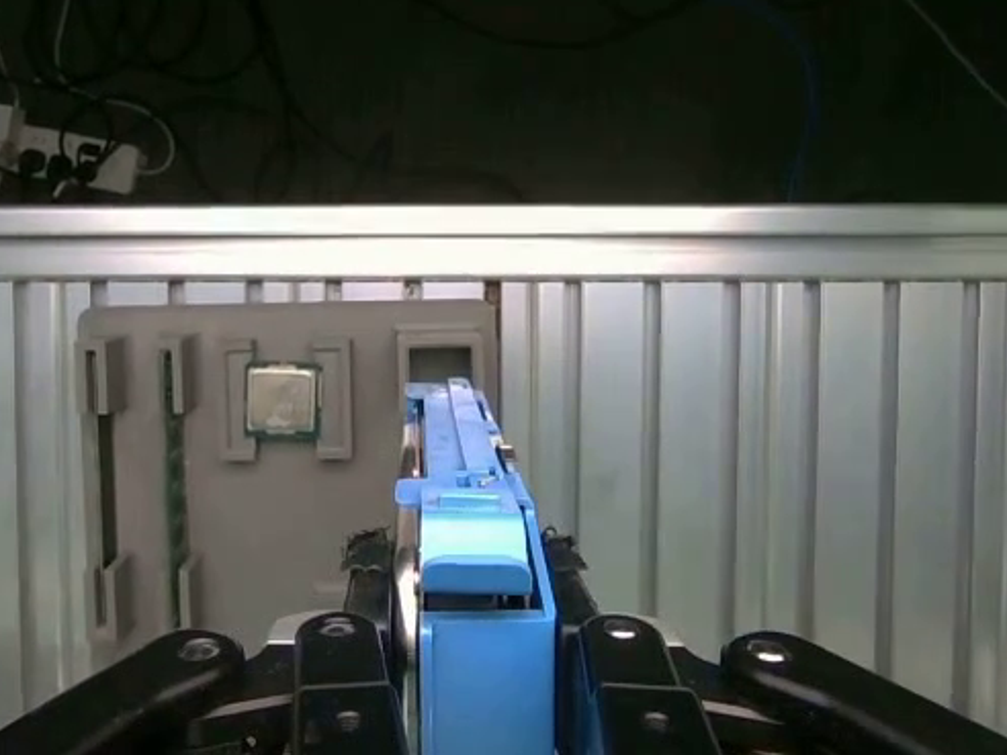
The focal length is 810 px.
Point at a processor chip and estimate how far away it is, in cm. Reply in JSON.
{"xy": [281, 402], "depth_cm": 38.9}
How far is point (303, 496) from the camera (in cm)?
40.1
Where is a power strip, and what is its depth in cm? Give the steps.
Position in the image: (62, 146)
Opposite edges: (51, 190), (70, 131)
Size in pixels = √((70 - 51)² + (190 - 131)²) = 62 px
Actual size ≈ 9.3 cm
Distance from the camera = focal length · actual size / size in pixels = 810 · 9.3 / 62 = 121.5 cm
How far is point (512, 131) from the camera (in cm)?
122.5
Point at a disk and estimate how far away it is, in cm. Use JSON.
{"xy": [453, 455], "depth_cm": 18.0}
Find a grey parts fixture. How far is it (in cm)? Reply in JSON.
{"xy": [213, 598], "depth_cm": 40.5}
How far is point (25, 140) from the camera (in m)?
1.22
